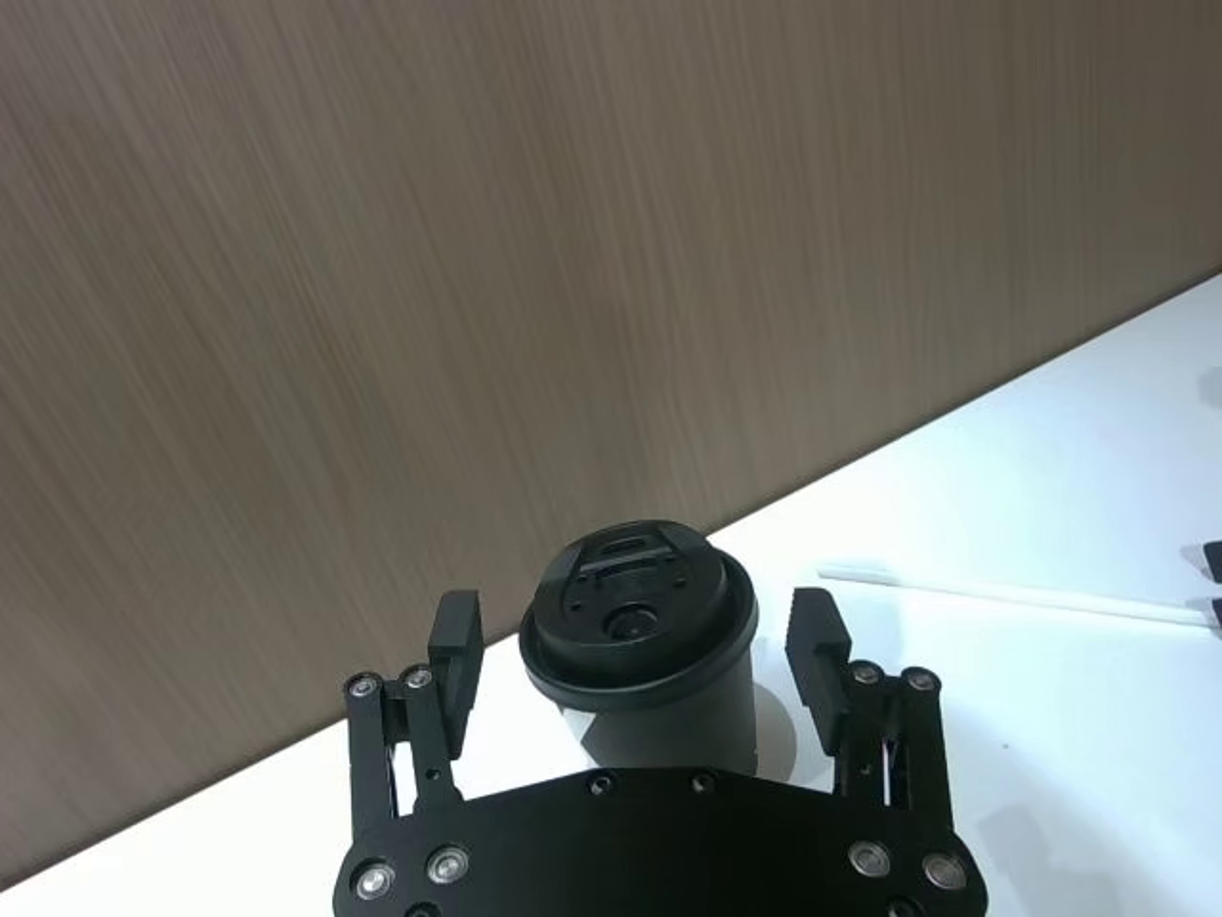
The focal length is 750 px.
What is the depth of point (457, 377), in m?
0.396
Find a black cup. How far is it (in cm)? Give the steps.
Pixel: (638, 625)
Edge pixels: (520, 645), (747, 648)
Apparent size = sqrt((747 - 520)^2 + (648 - 645)^2) = 227 px
Physical size: about 8.0 cm
Depth = focal length * physical size / apparent size = 750 * 8.0 / 227 = 26.4 cm
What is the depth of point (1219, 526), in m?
0.379
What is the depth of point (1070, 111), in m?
0.526
